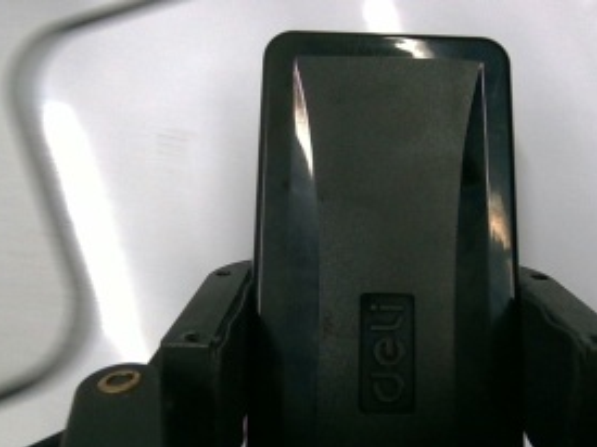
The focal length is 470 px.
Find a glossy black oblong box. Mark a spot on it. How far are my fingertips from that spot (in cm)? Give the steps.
Where the fingertips would meet: pixel (364, 287), depth ≈ 11.2 cm
Glossy black oblong box: pixel (387, 435), depth ≈ 7.3 cm
Ahead = object depth - fingertip depth = 7.3 - 11.2 = -3.9 cm
Right of the fingertips ≈ 0.1 cm
Down from the fingertips ≈ 2.1 cm
Total distance = √(ahead² + right² + down²) = √((-3.9)² + 0.1² + 2.1²) = 4.4 cm
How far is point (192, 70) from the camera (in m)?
0.121
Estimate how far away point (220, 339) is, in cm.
6.5
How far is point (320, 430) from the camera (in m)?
0.074
